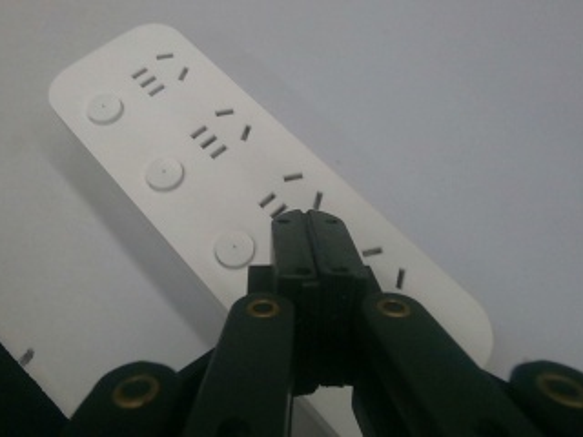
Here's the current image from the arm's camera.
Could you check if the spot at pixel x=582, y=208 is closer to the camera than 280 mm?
Yes
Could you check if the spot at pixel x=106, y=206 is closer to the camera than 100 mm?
No
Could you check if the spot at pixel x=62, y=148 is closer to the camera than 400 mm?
Yes
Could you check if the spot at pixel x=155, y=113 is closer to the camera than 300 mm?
Yes
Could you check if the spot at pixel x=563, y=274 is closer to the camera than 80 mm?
No
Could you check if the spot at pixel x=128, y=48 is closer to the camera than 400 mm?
Yes
